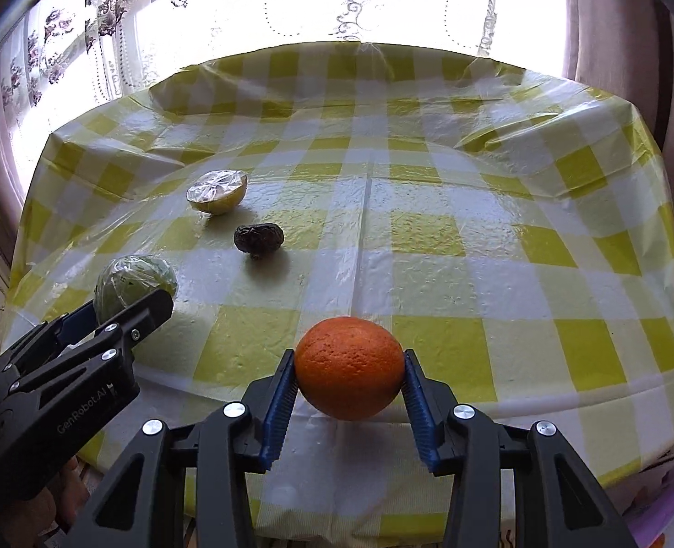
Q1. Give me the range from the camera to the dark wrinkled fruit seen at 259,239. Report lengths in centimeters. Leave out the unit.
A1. 18.6

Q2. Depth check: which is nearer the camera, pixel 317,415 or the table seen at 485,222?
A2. pixel 317,415

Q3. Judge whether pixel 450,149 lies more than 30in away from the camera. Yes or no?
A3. no

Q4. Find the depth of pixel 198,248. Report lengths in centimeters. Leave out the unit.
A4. 22.8

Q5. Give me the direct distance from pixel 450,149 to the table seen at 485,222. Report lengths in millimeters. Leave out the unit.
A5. 195

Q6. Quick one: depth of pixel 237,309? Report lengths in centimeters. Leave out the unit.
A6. 17.5

